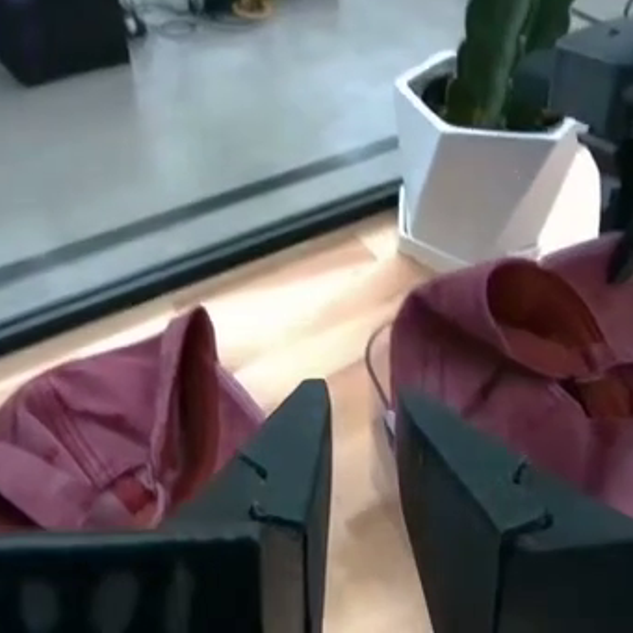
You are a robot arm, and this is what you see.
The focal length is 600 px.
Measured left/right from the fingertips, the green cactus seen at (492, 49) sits 106 millimetres right.
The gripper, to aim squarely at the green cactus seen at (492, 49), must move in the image up.
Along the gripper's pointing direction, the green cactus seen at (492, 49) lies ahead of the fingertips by 333 millimetres.
